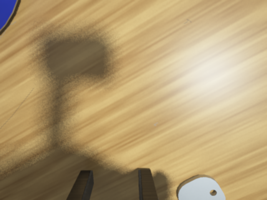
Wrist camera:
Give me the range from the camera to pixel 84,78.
10.5 cm
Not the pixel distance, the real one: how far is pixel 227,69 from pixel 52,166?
11.7 cm
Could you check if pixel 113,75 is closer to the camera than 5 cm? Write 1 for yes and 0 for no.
0
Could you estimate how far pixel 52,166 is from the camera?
11.6 cm
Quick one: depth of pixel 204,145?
10.5 cm
